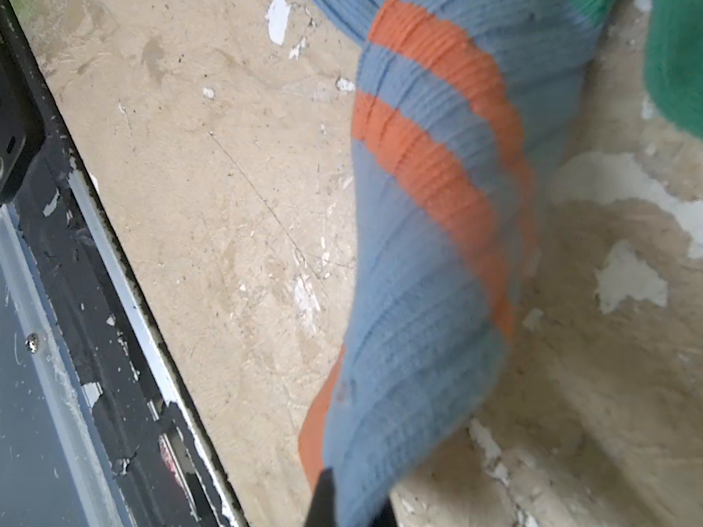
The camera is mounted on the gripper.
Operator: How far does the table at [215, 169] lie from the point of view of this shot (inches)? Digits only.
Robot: 7.5
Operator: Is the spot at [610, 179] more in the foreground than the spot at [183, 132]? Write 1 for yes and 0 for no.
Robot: 1
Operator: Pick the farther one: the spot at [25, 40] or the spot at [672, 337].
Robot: spot at [25, 40]
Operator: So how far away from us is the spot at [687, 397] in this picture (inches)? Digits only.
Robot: 4.5
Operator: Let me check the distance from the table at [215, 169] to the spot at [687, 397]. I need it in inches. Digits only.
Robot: 6.6
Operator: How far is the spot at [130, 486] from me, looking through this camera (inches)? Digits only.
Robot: 8.7
